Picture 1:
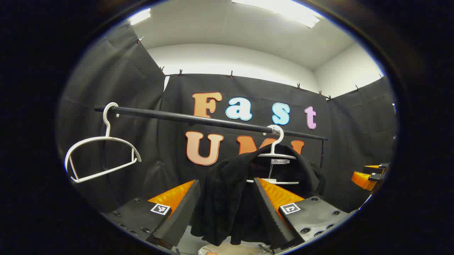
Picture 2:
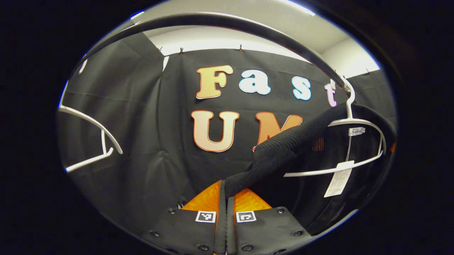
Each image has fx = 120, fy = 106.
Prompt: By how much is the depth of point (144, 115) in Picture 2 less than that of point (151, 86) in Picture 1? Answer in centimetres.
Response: 23.2 cm

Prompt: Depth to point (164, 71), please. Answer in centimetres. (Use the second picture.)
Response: 79.7 cm

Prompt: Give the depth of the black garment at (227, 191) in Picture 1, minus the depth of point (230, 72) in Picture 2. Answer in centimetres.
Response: -48.2 cm

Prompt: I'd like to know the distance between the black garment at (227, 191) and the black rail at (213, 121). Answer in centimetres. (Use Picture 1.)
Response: 23.4 cm

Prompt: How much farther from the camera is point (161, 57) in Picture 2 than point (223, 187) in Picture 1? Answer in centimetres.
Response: 45.8 cm

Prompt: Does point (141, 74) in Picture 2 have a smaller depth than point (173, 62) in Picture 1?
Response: yes

